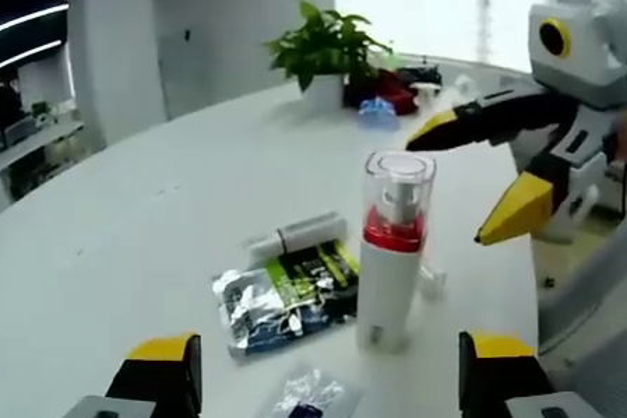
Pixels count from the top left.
Operator: A box must be placed so both the green packet near (281, 302) and the bottle near (398, 176) are to its right in the image. Which one should it sit just beside, the green packet near (281, 302) or the bottle near (398, 176)?
Robot: the green packet
Operator: Knock the green packet near (281, 302) into the bottle near (398, 176): which way does the bottle near (398, 176) go on camera, right or left?
Robot: right
